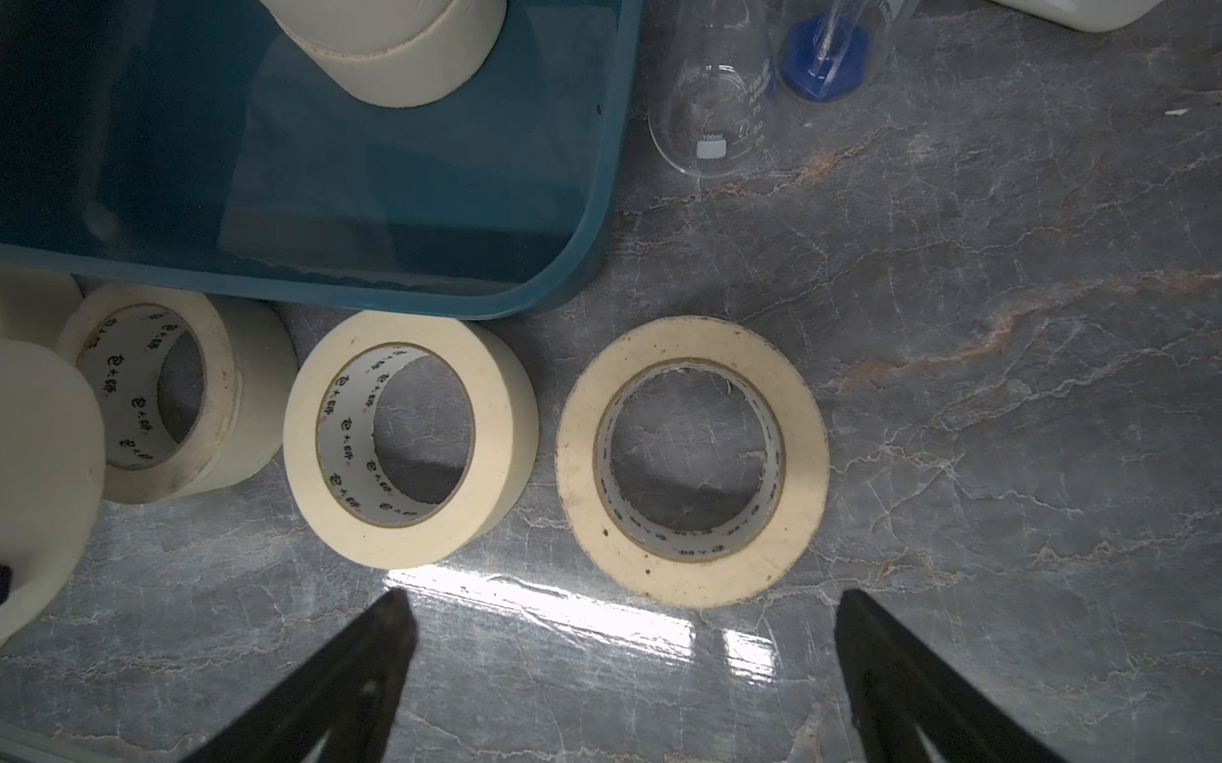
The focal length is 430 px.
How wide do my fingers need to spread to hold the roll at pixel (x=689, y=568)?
roughly 114 millimeters
